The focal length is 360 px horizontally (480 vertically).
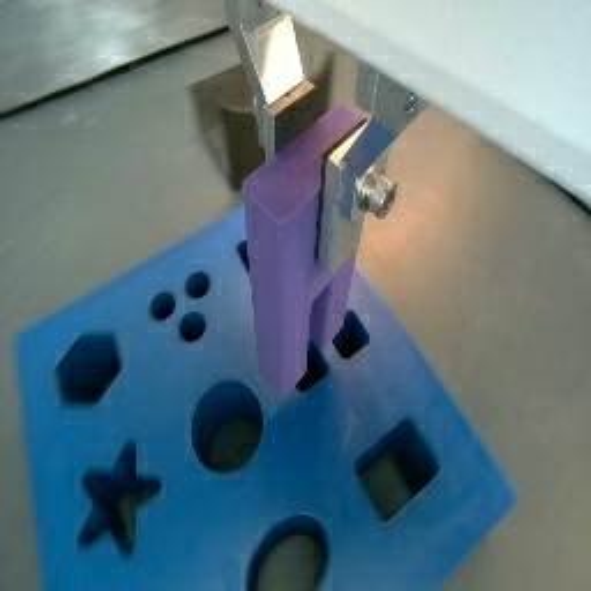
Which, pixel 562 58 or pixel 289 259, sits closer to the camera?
pixel 562 58

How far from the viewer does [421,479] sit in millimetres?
230

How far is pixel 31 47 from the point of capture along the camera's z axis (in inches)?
17.19

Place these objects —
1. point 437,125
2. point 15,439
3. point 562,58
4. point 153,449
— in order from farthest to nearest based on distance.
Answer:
1. point 437,125
2. point 15,439
3. point 153,449
4. point 562,58

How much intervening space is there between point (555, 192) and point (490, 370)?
18.8 cm

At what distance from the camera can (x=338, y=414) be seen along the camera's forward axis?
216 mm

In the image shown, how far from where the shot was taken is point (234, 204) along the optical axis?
364mm

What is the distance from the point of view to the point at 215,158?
1.295 ft

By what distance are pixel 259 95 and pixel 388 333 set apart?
153 millimetres

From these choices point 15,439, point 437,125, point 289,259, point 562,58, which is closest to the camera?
point 562,58

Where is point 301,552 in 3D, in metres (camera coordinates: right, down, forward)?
(0.008, 0.120, 0.226)

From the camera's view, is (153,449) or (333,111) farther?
(153,449)

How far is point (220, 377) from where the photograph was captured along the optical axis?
228mm

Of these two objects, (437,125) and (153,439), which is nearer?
(153,439)

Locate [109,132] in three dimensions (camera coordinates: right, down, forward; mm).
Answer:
(-209, -145, 419)

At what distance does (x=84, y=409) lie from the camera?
0.220m

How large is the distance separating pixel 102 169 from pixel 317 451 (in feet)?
1.091

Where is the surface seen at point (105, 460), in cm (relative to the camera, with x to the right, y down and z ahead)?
(-10.6, 7.0, 20.6)

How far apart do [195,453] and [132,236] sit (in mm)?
203

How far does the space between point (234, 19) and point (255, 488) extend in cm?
16.8

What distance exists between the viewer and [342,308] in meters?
0.196

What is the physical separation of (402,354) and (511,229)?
19.5cm

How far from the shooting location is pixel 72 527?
0.191 m
